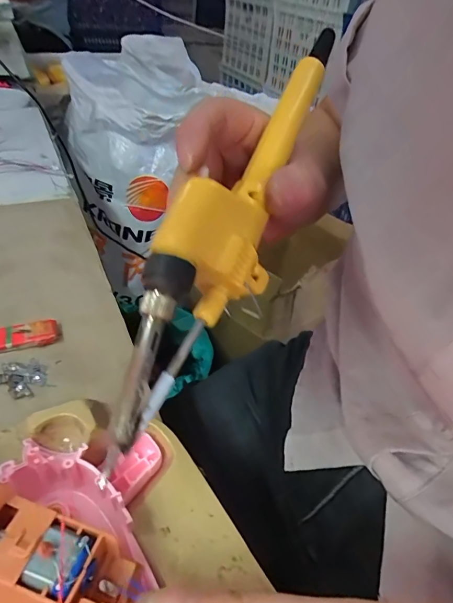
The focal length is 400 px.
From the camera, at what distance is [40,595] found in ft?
0.39

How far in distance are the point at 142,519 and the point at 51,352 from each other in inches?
6.31

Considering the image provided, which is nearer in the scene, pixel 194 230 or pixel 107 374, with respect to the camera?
pixel 194 230

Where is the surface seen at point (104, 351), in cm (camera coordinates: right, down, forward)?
(-9.2, 3.8, 30.2)

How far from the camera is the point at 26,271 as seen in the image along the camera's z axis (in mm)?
366

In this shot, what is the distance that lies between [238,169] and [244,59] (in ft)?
8.10

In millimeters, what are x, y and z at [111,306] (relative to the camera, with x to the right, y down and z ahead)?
(-100, 5, 348)

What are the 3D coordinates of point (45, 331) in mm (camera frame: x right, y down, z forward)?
(-137, 23, 303)

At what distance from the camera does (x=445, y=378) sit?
160mm

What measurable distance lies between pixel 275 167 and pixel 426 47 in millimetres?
112

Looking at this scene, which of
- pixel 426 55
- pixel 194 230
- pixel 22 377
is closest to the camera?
pixel 194 230

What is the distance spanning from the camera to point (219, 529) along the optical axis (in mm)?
182

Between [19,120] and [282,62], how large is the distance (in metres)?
1.97

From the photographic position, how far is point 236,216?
162mm

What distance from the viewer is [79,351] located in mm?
300

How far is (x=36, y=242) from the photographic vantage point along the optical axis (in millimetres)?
398

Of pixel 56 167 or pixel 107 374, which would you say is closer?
pixel 107 374

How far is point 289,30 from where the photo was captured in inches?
82.66

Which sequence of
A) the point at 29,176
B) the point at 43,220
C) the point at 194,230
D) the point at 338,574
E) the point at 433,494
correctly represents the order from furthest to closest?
the point at 29,176, the point at 43,220, the point at 338,574, the point at 433,494, the point at 194,230

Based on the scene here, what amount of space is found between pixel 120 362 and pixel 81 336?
1.78 inches

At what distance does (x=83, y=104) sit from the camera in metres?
0.70

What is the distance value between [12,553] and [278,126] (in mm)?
200

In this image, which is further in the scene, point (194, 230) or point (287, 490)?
point (287, 490)
